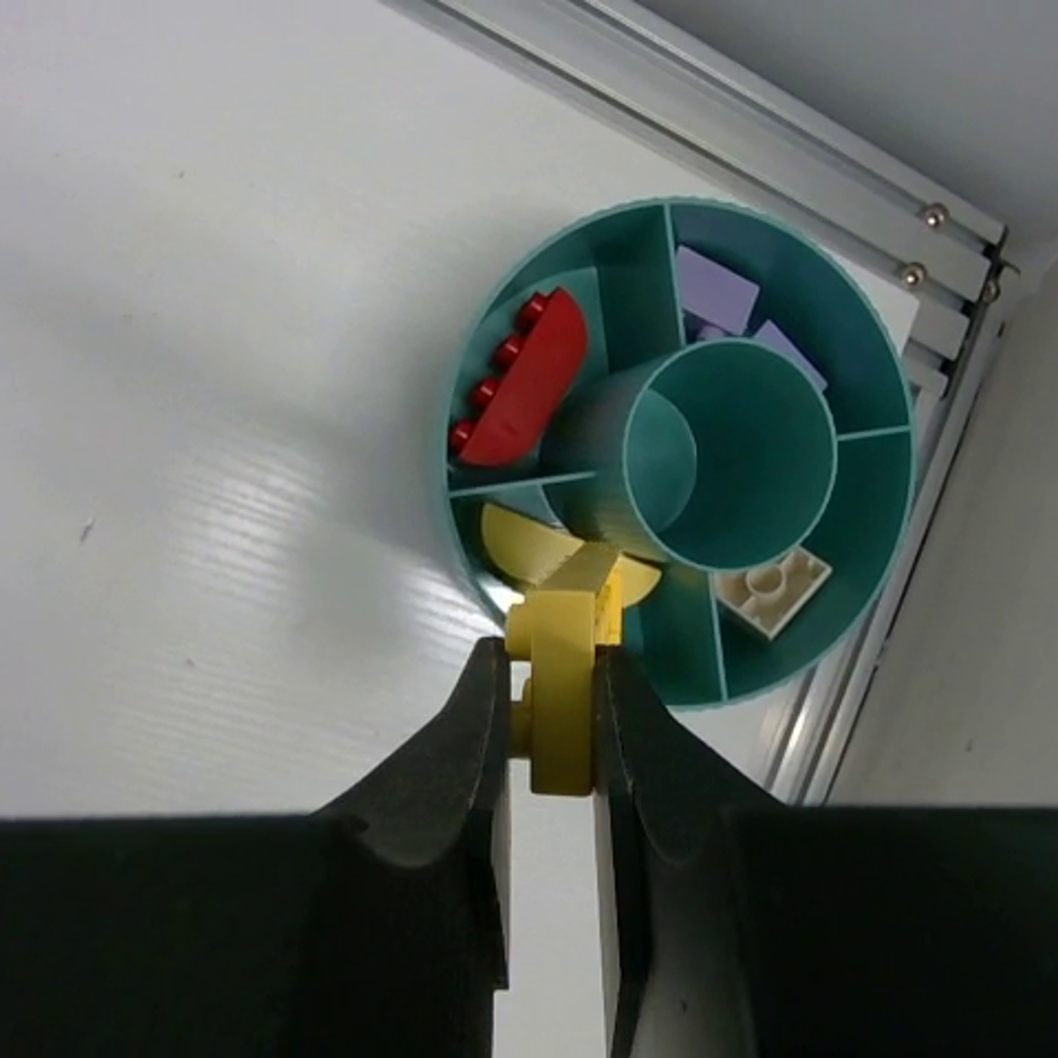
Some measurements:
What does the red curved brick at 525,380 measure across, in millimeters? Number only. 25
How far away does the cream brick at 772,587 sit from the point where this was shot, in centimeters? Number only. 29
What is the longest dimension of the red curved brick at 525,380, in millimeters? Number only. 59
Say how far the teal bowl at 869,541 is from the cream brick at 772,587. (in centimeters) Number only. 3
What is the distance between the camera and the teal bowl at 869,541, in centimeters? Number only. 28
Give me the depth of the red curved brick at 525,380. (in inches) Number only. 10
